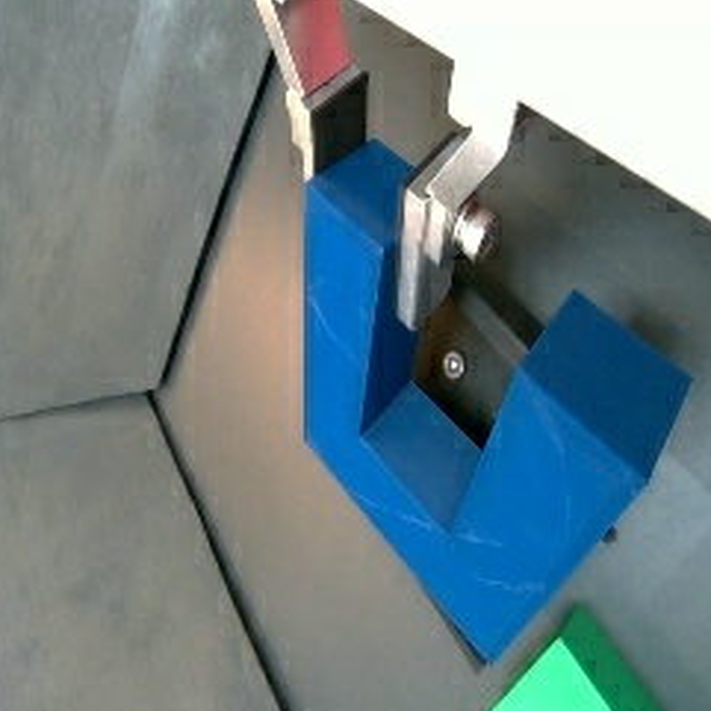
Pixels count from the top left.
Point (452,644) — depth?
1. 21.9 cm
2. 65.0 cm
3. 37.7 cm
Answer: 1
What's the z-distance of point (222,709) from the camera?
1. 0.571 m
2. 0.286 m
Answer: 2
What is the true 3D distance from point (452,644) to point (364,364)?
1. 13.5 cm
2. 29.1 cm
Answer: 1
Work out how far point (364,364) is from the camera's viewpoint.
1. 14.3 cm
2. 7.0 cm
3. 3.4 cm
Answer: 1
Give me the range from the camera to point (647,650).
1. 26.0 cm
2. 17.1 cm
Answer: 2
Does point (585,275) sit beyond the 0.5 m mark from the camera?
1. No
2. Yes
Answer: 1
